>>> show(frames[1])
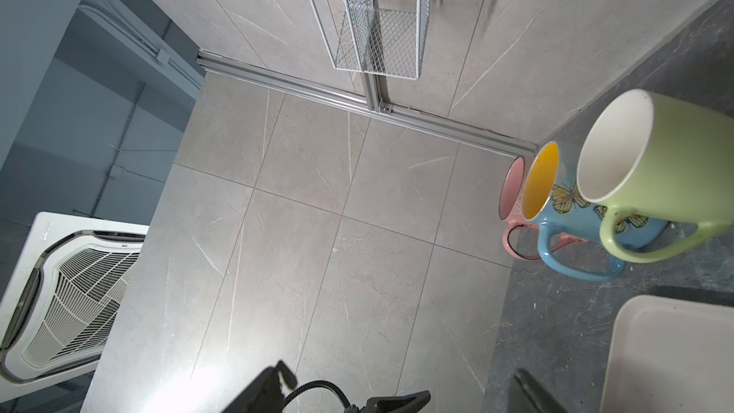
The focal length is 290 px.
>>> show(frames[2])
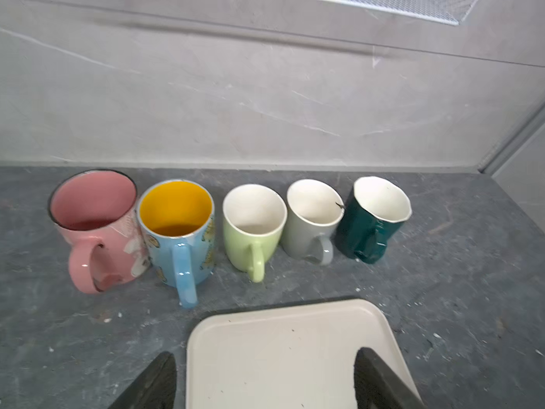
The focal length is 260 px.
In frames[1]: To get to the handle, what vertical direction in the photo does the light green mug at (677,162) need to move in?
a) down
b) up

a

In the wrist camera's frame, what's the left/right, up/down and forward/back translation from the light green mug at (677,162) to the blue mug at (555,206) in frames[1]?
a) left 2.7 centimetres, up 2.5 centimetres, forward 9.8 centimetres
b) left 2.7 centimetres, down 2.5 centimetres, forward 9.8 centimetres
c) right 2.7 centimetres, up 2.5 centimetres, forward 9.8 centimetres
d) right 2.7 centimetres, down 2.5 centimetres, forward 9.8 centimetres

b

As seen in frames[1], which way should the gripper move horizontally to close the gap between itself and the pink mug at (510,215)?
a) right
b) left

a

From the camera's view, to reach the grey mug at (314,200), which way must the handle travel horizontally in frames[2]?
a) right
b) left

a

